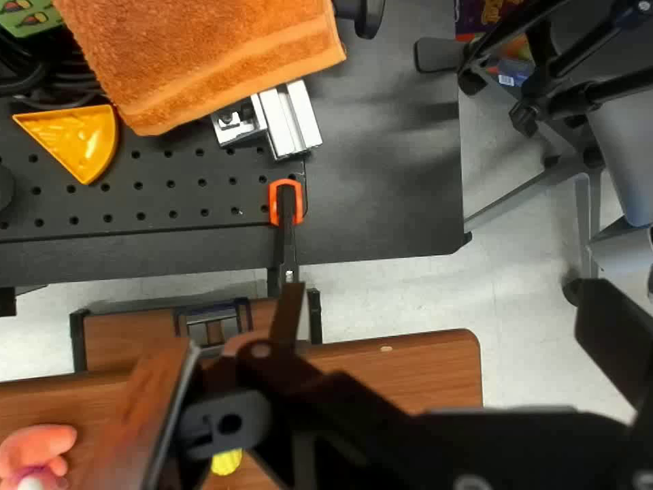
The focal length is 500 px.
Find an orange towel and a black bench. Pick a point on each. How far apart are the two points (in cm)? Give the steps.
Orange towel: at (213, 62), depth ~ 36.8 cm
Black bench: at (382, 203), depth ~ 47.5 cm
Gap in the image plane ~ 16.1 cm
Depth gap = 47.5 - 36.8 = 10.7 cm
Distance = sqrt(gap in the image plane**2 + depth gap**2) = sqrt(16.1**2 + 10.7**2) = 19.3 cm
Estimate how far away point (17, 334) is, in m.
1.153
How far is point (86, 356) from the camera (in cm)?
116.2
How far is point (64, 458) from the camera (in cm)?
40.2
